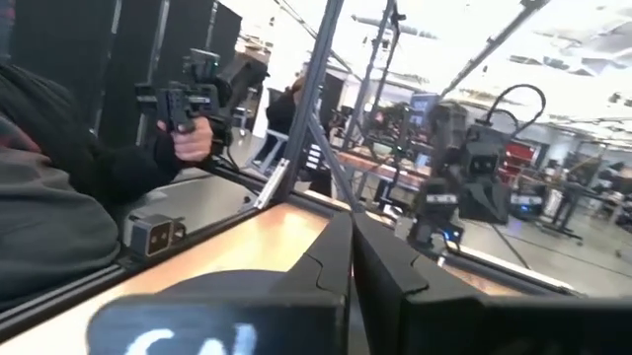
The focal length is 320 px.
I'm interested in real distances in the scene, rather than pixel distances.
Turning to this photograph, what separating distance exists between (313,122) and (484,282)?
1.681 ft

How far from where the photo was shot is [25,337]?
27.7cm

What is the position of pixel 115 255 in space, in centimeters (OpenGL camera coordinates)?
(-26.0, -10.8, -41.7)

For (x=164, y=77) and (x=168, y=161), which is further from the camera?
(x=164, y=77)

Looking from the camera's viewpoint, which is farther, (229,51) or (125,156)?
(229,51)

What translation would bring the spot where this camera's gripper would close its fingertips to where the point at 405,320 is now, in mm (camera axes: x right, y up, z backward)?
(6, -8, 51)

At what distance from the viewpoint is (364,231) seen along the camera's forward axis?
0.087 m

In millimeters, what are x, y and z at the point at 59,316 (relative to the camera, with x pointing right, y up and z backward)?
(-247, -139, -309)

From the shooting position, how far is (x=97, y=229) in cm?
41.9

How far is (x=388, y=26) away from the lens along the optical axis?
2104mm

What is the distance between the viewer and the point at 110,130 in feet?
6.585

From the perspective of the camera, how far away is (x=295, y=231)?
2.174ft

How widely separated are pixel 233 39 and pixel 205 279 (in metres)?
2.791

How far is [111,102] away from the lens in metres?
1.945

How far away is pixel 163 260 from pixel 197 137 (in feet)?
0.722

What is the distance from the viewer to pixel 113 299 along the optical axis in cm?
35.8

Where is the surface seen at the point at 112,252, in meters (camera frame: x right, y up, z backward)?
(-0.270, -0.106, -0.428)

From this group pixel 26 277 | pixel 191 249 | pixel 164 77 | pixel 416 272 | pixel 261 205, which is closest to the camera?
pixel 416 272

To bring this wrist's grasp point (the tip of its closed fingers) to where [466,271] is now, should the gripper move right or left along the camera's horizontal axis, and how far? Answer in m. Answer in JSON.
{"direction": "right", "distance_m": 0.323}

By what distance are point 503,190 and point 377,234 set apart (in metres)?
0.486

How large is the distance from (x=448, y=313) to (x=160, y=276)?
44.3 centimetres

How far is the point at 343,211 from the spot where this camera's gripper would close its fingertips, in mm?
717

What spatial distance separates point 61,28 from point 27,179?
65.98 inches

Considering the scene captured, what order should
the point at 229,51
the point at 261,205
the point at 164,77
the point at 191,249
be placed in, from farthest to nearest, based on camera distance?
the point at 229,51 → the point at 164,77 → the point at 261,205 → the point at 191,249

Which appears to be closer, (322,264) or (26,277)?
(322,264)

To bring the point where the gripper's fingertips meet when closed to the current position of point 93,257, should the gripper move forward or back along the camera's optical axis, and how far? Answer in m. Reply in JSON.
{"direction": "forward", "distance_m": 0.290}

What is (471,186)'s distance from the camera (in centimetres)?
50.6
